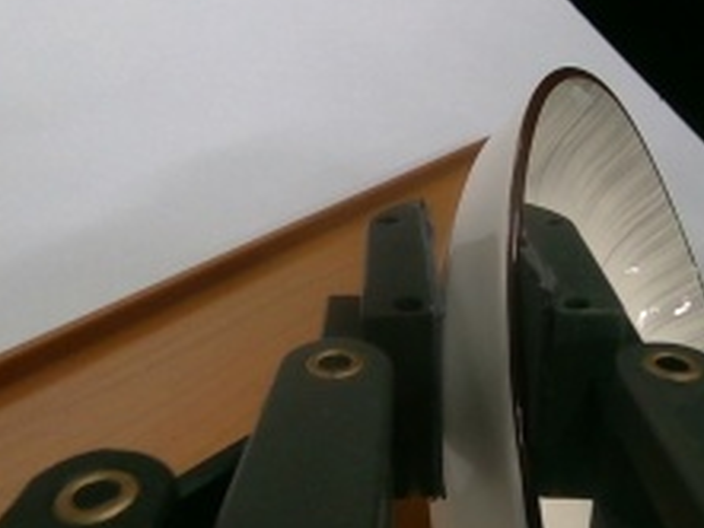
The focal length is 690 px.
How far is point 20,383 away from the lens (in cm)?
19.7

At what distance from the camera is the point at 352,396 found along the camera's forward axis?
72 millimetres

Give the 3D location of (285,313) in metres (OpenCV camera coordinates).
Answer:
(-0.023, 0.017, 0.246)

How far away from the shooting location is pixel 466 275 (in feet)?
0.321

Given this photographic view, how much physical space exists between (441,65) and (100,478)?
35.3cm

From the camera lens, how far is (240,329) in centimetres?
23.5

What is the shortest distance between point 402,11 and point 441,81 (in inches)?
2.12

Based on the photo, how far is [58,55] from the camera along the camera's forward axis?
0.273 metres

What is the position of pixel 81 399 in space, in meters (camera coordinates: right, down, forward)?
(-0.076, 0.038, 0.202)

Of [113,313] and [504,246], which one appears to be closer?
[504,246]

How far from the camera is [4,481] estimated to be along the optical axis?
0.599 feet

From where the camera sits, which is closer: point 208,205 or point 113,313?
point 113,313

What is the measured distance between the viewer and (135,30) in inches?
11.72

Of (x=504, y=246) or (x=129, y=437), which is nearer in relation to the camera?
(x=504, y=246)

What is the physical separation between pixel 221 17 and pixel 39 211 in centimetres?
14.1

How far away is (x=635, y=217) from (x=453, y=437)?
13.7 centimetres

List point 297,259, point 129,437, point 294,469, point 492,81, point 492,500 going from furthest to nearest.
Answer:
point 492,81
point 297,259
point 129,437
point 492,500
point 294,469

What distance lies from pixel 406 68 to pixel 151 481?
1.089 feet

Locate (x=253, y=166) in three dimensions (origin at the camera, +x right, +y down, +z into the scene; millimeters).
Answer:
(-38, -39, 282)

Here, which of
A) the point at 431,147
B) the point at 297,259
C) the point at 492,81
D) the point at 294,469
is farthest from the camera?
the point at 492,81

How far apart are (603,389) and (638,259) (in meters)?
0.137

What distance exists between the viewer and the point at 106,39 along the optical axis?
288 mm

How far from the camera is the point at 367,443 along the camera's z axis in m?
0.064
